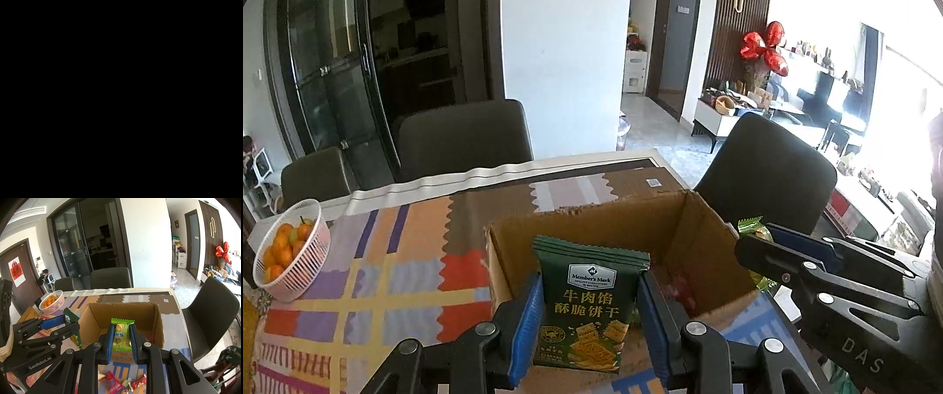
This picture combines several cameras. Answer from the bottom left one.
**Is the point at <188, 270> or the light green snack bar at <121, 334> the nearer one?**
light green snack bar at <121, 334>

**Between the point at <84, 275> and the point at <123, 308>, which is at greater depth?**
point at <84, 275>

**From the camera, how far is the point at <94, 280>? Measure in centimetres. Digits only.**
80.8

**I need to know if the point at <123, 235> is closer than 200 cm to the camera.**
Yes

**How far back from the point at <110, 371> is the point at <56, 294> along the optical axis? Measure in centimetres. Digits only.**
40.4

